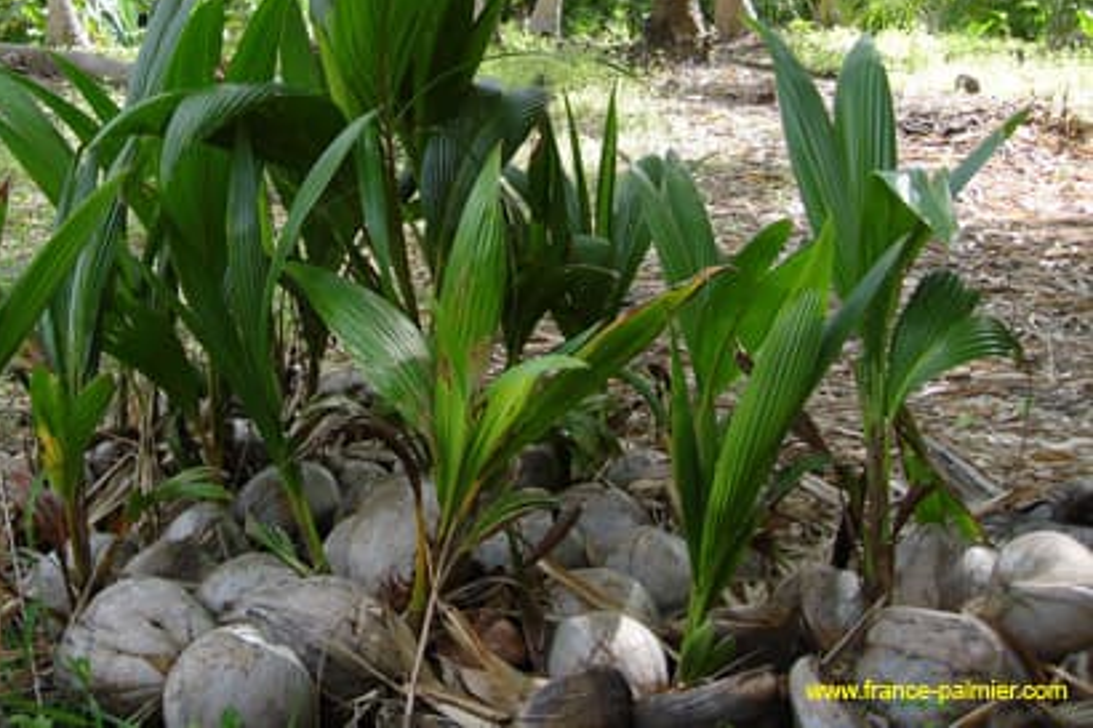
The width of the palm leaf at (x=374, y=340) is 0.09 meters.
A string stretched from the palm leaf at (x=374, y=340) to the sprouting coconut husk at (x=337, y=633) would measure 0.39 meters.
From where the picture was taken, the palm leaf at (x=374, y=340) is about 2.61 meters away.
